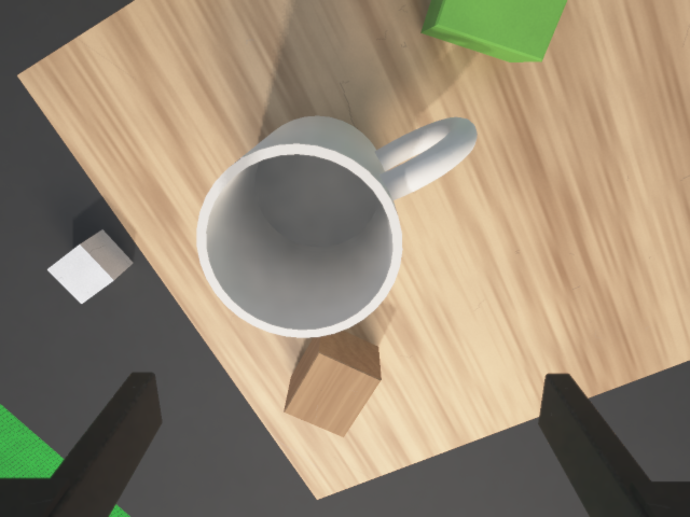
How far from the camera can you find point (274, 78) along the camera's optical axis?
0.219 m

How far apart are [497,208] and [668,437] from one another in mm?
181

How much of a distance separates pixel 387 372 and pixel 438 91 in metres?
0.150

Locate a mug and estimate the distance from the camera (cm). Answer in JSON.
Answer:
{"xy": [317, 221], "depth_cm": 23.9}

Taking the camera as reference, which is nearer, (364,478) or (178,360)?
(178,360)

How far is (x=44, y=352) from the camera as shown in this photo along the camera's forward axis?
274mm

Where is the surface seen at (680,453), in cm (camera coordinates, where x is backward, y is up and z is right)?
(-29.2, -11.6, 20.0)

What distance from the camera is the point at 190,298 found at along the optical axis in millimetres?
260

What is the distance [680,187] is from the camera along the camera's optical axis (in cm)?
23.3

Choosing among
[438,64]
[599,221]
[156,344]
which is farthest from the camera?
[156,344]

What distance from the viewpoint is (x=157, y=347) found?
0.891ft

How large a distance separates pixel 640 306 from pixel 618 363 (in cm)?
3.5

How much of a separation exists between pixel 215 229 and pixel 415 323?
0.441 feet

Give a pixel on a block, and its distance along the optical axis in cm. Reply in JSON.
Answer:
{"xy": [333, 381], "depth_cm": 24.0}

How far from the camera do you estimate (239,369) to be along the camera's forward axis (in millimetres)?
276

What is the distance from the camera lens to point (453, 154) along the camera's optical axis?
0.517 ft

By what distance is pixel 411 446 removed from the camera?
29.3cm

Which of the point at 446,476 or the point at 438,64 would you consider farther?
the point at 446,476

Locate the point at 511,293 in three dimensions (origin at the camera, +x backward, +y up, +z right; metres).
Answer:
(-0.255, -0.018, 0.087)
